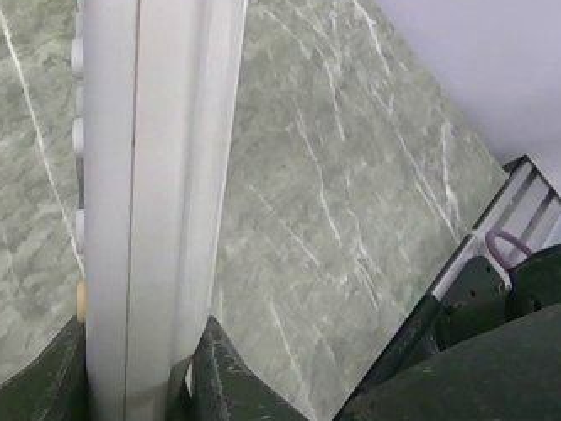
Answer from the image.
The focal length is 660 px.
shallower of the surface at (416,334) and the surface at (241,413) - The surface at (241,413)
the surface at (194,96) distance from viewpoint - 8.2 centimetres
camera range to the surface at (138,381) - 10.2 centimetres
